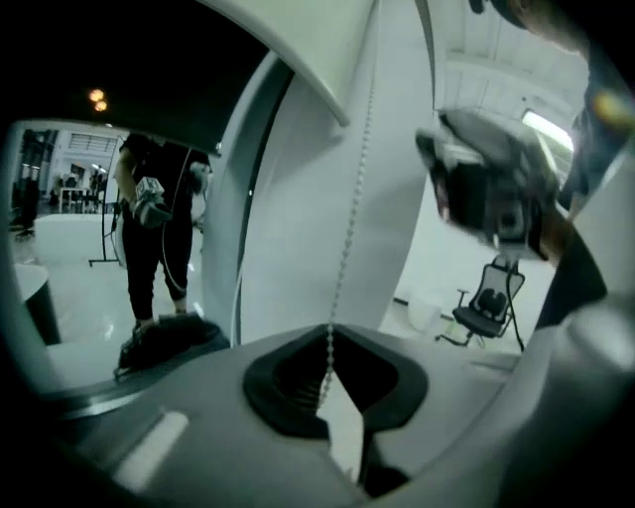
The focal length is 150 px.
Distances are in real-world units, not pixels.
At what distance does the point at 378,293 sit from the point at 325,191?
0.17 meters

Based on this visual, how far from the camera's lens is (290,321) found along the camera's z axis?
28.4cm

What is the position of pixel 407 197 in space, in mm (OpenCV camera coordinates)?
(109, -69, 172)

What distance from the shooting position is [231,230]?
0.39m

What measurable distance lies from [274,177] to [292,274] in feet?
0.68

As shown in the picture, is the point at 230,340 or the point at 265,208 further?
the point at 230,340

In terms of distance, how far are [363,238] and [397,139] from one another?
6.04 inches

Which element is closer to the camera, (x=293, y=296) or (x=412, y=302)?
(x=293, y=296)

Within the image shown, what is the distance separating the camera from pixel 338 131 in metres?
0.21

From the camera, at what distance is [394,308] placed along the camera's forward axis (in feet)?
7.34

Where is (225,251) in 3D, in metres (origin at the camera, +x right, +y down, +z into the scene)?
(-0.298, 0.002, 0.410)

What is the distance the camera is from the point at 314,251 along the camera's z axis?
0.25m

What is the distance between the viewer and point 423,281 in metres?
2.05

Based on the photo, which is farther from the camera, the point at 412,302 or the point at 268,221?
the point at 412,302

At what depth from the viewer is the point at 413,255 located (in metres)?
2.05

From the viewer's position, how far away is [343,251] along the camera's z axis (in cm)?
21.7

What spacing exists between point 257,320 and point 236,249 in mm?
198

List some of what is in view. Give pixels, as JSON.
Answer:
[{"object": "white beaded pull chain", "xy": [351, 223]}]
